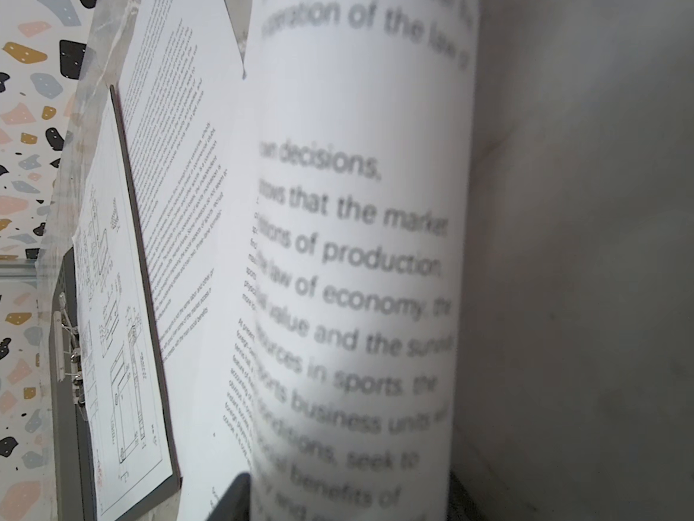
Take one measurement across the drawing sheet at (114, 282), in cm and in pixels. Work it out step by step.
Real span ~ 30.6 cm
Opposite edges: (100, 128), (135, 505)
Apparent span = sqrt((135 - 100)**2 + (505 - 128)**2) = 379 px
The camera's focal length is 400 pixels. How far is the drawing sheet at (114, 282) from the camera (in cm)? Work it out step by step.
Distance from the camera = focal length * real span / apparent span = 400 * 30.6 / 379 = 32.3 cm
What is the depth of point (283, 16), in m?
0.059
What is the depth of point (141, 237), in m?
0.281
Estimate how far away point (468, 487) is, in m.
0.091
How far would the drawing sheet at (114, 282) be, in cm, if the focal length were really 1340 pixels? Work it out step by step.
Distance from the camera = focal length * real span / apparent span = 1340 * 30.6 / 379 = 108.2 cm
